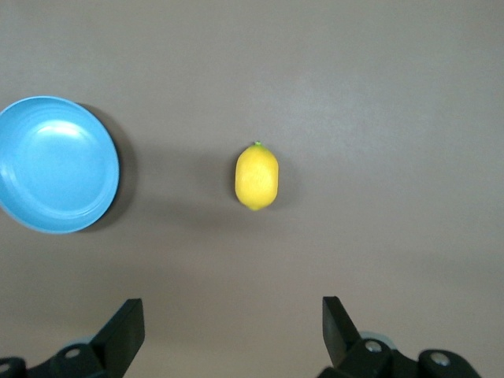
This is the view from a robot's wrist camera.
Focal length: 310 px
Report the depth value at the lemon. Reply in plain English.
Around 387 millimetres.
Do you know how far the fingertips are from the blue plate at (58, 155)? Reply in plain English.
Distance is 413 millimetres.
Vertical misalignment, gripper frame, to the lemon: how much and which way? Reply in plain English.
47 millimetres up in the wrist view.
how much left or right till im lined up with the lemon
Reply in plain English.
It comes to 16 millimetres to the right.
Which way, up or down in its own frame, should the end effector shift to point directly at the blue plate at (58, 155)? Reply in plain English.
Go up.
